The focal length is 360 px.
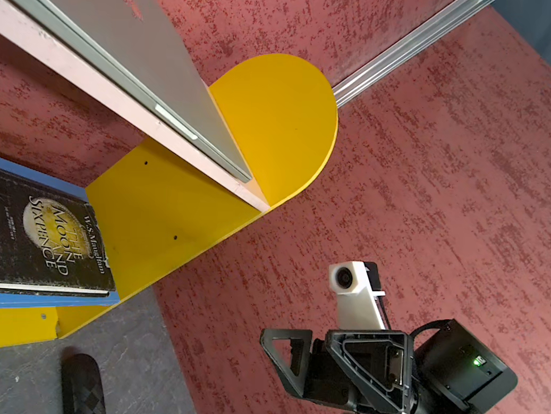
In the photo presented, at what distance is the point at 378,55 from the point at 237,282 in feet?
1.904

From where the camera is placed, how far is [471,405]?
1.329 ft

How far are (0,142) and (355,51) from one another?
2.306ft

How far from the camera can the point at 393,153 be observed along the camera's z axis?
890 millimetres

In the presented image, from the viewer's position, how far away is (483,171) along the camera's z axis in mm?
846

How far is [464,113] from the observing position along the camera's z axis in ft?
2.873

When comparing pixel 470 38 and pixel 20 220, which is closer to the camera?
pixel 20 220

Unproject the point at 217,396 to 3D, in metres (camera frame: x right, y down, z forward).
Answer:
(-0.148, 0.448, 0.871)

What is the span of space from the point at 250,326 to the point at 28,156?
2.018ft

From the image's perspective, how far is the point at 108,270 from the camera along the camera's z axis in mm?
482

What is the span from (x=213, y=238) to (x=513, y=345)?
2.013ft

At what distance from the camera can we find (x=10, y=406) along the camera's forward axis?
0.397 m

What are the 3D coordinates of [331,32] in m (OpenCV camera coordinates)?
(0.089, -0.293, 0.721)

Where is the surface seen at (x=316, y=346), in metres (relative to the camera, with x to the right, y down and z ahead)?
(0.041, 0.148, 0.422)

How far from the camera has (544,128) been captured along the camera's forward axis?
840 millimetres

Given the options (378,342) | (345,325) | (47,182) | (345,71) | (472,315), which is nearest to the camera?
(378,342)

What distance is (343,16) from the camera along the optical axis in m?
0.702

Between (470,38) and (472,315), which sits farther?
(470,38)

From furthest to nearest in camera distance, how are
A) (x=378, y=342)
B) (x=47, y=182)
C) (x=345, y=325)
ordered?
(x=47, y=182)
(x=345, y=325)
(x=378, y=342)

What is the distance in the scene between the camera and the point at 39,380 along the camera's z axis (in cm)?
45.5

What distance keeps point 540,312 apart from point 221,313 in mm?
613

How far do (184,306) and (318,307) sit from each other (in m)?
0.346

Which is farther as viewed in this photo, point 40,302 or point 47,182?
point 47,182
